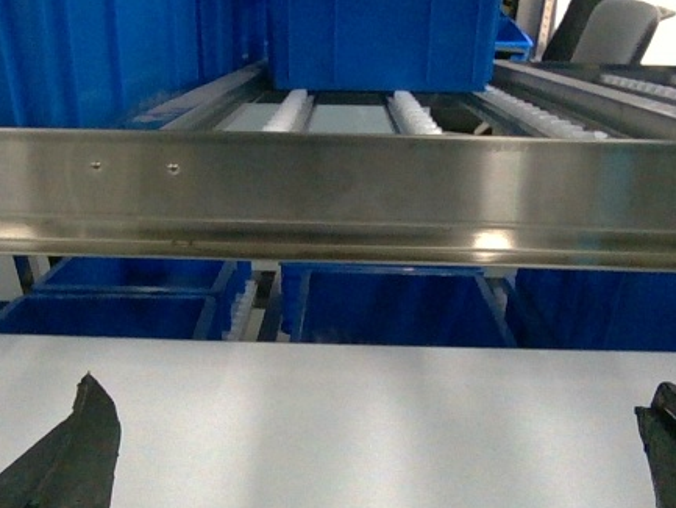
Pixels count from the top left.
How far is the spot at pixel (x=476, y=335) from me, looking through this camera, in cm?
approximately 110.3 cm
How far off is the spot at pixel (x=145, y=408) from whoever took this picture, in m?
approximately 0.466 m
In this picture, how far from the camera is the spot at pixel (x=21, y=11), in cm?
approximately 43.7 cm
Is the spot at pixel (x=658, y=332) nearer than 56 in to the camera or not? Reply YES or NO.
YES
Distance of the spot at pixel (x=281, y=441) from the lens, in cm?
approximately 44.0 cm
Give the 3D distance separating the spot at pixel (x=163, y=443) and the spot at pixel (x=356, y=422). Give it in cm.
approximately 13.9 cm
